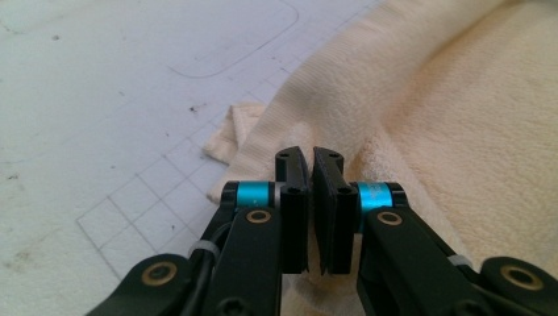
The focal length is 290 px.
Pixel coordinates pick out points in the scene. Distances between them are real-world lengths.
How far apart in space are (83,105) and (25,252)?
10.4 cm

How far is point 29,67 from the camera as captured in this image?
0.736 feet

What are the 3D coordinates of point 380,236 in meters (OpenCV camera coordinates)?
(0.023, 0.018, 0.065)

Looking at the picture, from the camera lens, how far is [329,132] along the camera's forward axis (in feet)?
0.438

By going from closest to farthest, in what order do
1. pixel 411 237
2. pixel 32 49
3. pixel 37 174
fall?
pixel 411 237, pixel 37 174, pixel 32 49

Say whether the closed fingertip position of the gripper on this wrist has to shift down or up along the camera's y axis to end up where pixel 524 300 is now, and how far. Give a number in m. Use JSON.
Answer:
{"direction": "down", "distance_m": 0.018}

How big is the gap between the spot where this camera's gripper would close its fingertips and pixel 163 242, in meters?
0.090

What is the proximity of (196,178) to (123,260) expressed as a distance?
5.8cm

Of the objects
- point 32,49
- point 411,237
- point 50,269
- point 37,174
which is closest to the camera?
point 411,237

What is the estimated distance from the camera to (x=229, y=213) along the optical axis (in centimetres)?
8.0

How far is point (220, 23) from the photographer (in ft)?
0.886

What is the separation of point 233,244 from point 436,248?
43mm

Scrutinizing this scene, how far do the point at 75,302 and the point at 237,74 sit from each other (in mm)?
177

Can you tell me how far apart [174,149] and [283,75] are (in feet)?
0.343

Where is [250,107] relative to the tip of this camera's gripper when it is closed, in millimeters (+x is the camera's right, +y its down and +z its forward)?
(-30, -43, 89)

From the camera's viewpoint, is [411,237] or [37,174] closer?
[411,237]

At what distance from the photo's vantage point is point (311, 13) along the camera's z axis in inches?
11.33

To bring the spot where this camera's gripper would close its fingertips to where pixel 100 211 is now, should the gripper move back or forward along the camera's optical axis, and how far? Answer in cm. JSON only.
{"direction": "forward", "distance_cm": 4.7}

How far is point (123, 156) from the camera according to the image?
0.182 meters

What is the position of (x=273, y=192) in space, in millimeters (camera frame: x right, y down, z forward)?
(-2, 10, 84)

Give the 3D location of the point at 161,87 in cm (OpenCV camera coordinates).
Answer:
(-9.0, -5.4, 21.7)

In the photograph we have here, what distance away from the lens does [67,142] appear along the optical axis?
0.609 feet

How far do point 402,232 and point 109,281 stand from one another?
0.466 ft

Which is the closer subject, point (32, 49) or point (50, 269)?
point (50, 269)

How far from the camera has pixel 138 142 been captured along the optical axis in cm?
18.8

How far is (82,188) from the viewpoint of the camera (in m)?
0.167

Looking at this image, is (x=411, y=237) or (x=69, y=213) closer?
(x=411, y=237)
